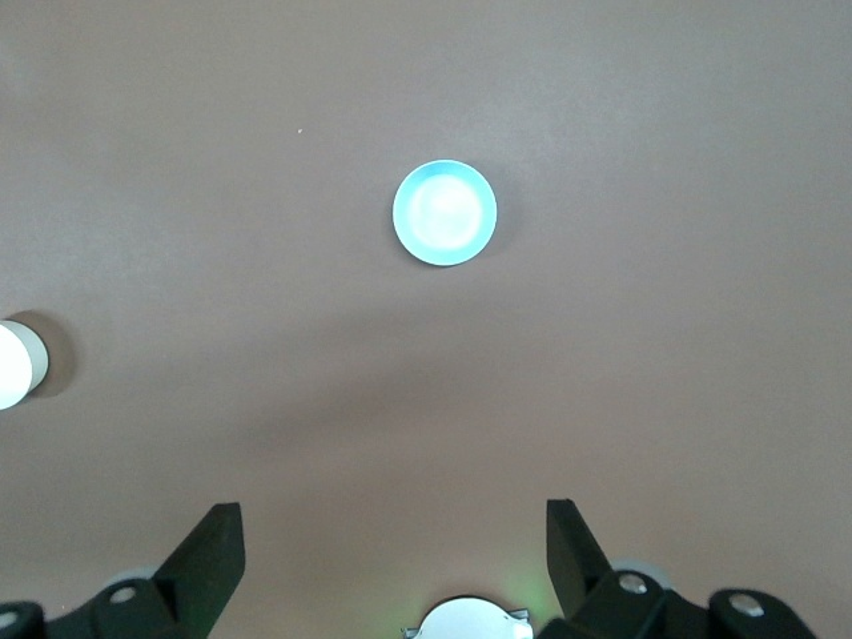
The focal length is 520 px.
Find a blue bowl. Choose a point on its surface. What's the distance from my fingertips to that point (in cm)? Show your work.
Where the fingertips would meet: pixel (395, 509), depth ≈ 16.4 cm
Blue bowl: pixel (445, 213), depth ≈ 62.8 cm
Ahead = object depth - fingertip depth = 62.8 - 16.4 = 46.4 cm
Right of the fingertips ≈ 3.0 cm
Down from the fingertips ≈ -19.1 cm
Total distance = sqrt(ahead^2 + right^2 + down^2) = sqrt(46.4^2 + 3.0^2 + (-19.1)^2) = 50.3 cm
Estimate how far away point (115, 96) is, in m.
0.620
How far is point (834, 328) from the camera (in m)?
0.642
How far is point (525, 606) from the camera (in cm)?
74.4
